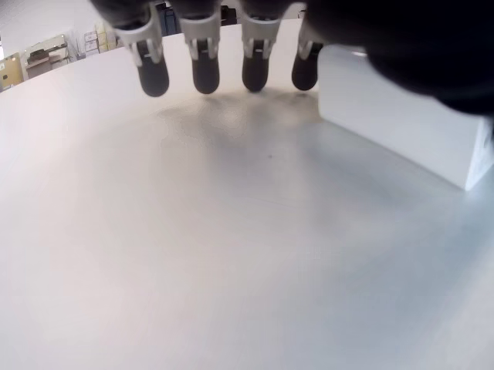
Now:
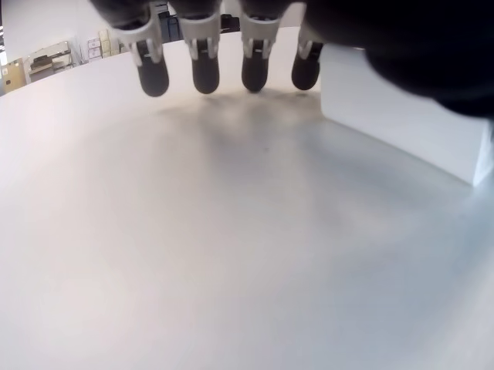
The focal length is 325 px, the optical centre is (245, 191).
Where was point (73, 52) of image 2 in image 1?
[70, 45]
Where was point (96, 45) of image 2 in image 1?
[93, 37]
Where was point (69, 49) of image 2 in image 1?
[65, 43]
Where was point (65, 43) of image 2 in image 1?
[61, 37]
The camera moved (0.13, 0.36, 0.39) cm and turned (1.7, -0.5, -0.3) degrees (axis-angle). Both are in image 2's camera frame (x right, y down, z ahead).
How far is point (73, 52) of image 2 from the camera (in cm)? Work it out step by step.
In image 1: (70, 45)
Lens distortion: too large to triangulate
Depth by eye ~ 419.6 cm
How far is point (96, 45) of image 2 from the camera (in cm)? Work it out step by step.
In image 1: (93, 37)
Lens distortion: too large to triangulate
Depth by eye ~ 442.4 cm
